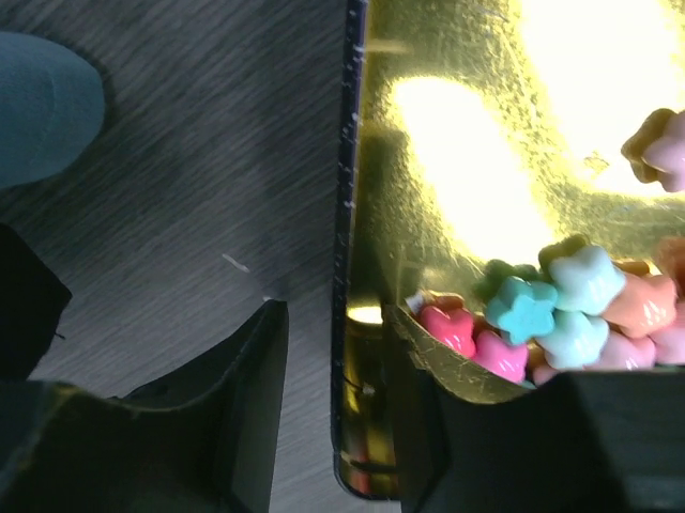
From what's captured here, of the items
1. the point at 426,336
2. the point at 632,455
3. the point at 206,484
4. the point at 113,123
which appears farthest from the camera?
the point at 113,123

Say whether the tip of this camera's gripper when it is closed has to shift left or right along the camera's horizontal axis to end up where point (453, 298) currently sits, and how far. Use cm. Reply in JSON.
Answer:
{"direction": "right", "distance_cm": 4.2}

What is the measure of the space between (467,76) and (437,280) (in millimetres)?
66

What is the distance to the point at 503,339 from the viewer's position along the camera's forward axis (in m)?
0.144

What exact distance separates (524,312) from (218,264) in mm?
107

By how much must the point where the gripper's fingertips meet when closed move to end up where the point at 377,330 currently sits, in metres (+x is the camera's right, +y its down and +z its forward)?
(0.016, 0.008, 0.003)

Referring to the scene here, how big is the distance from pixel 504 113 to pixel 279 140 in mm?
70

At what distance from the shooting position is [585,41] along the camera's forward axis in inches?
4.64

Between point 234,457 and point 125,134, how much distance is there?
0.364 feet

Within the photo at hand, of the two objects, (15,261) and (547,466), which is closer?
(547,466)

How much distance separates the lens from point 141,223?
0.148 meters

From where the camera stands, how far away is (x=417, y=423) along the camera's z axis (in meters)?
0.083

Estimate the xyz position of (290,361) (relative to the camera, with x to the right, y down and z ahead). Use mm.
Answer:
(-21, 42, 171)

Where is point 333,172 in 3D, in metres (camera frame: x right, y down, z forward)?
(-0.003, -0.029, 0.140)

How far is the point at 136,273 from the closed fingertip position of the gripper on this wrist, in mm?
75

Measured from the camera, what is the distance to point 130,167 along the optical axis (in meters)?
0.140

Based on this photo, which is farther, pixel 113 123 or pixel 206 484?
pixel 113 123

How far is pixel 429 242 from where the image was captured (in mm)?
142

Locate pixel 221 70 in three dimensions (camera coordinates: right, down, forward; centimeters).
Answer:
(-3.8, -5.8, 12.8)

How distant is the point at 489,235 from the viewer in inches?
5.54

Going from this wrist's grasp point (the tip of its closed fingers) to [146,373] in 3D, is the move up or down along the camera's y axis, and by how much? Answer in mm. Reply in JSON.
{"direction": "down", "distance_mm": 30}

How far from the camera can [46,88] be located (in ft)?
0.322

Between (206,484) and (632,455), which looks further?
(206,484)

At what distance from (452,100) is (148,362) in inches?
5.96

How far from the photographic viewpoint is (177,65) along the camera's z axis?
127 mm

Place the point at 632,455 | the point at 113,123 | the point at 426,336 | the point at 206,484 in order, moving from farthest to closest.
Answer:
the point at 113,123 > the point at 426,336 > the point at 206,484 > the point at 632,455

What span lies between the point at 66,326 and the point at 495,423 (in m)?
0.173
